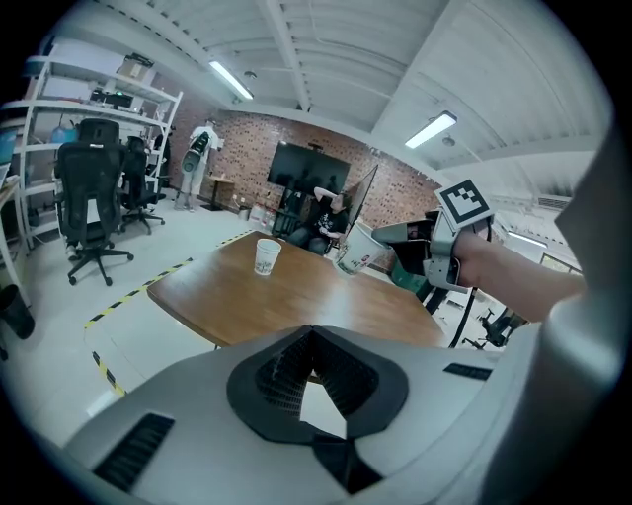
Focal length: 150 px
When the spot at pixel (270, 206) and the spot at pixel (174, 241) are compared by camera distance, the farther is the spot at pixel (270, 206).
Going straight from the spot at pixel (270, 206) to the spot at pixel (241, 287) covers 2.71 m.
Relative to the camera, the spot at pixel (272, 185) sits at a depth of 3.10 m.
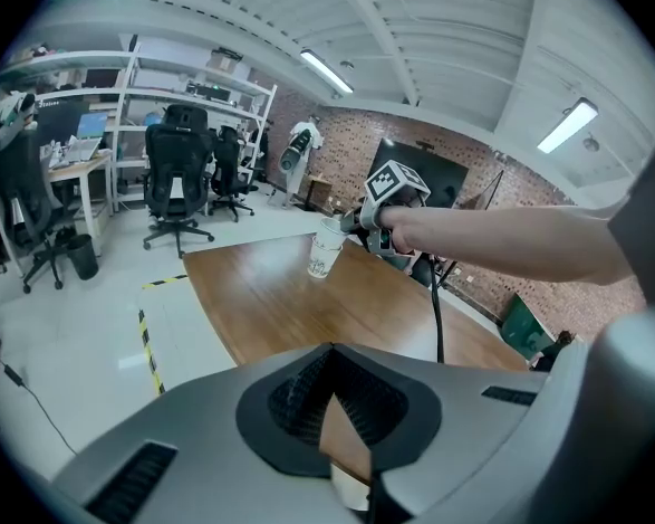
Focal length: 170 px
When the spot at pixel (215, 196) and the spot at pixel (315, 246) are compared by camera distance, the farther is the spot at pixel (215, 196).
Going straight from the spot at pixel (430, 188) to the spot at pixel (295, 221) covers 2.08 m.
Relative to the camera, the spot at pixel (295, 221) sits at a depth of 2.75 m.
